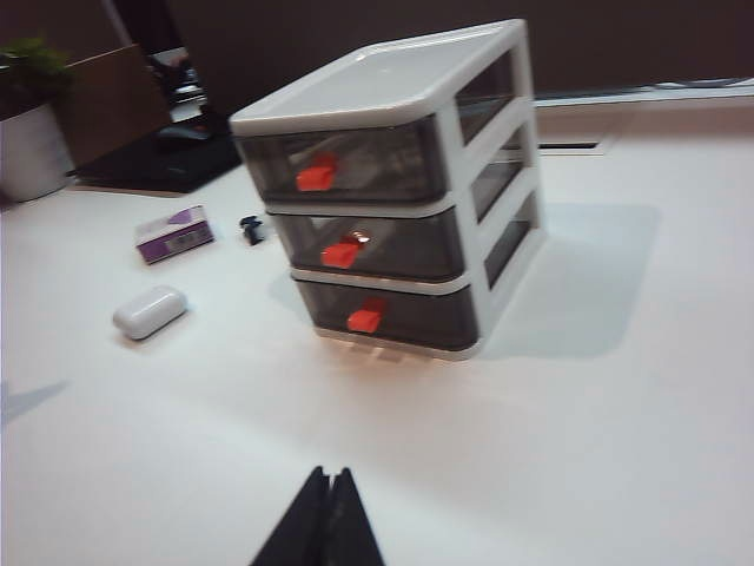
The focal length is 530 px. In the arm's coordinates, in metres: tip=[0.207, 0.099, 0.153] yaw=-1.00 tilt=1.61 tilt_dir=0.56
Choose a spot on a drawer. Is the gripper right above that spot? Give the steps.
Drawer: at (395, 195)
Where the gripper would land: below the image
Error right in the image ≈ 0.008 m
Error up in the image ≈ 0.197 m
Image right, in the arm's axes = (cos(yaw), sin(yaw)) = (cos(-1.00), sin(-1.00)) = (0.540, -0.841)
Image up, in the arm's axes = (-sin(yaw), cos(yaw)) = (0.841, 0.540)
Move = error right × image right + error up × image up = 0.008 × (0.540, -0.841) + 0.197 × (0.841, 0.540) = (0.170, 0.100) m
Target = tip + move = (0.207, 0.099) + (0.170, 0.100) = (0.377, 0.199) m
Length of the move = √(0.170² + 0.100²) = 0.197 m
Lined up (within 0.02 m)? 0.197 ≥ 0.02, so no
